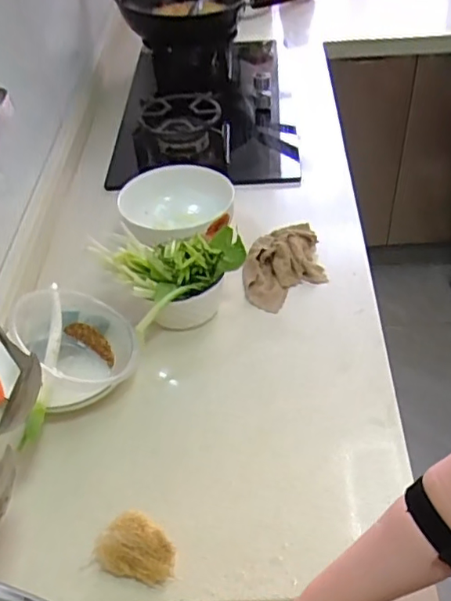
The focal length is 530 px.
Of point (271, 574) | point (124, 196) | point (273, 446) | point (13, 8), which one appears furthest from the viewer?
point (13, 8)

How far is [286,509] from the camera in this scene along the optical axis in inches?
23.87

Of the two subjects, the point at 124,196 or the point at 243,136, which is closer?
the point at 124,196

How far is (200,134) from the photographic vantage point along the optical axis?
48.73 inches

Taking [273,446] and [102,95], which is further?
[102,95]

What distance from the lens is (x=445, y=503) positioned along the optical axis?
0.37 m

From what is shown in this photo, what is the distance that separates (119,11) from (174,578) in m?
1.30

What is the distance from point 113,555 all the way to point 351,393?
40.5 cm

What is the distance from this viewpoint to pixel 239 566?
22.00 inches

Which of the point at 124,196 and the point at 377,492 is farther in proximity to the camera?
the point at 124,196

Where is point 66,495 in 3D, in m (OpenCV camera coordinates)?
(-0.198, 0.250, 0.636)

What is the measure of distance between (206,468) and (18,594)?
391 mm

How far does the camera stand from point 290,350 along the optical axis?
2.755 feet

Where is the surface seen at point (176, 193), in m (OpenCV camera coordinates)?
(-0.082, -0.165, 1.075)

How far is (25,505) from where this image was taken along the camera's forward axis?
2.052ft

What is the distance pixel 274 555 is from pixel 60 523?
263 millimetres

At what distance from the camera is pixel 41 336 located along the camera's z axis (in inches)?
32.04

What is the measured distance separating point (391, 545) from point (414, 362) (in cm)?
168.3

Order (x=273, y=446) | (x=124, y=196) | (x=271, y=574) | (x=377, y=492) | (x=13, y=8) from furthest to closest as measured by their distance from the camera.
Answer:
(x=13, y=8) > (x=124, y=196) > (x=273, y=446) > (x=377, y=492) > (x=271, y=574)

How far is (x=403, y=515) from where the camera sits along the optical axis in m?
0.39

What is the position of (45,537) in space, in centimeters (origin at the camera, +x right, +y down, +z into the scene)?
(-21.6, 28.9, 60.2)

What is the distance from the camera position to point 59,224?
1.17 metres

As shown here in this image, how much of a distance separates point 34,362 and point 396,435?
0.46 meters
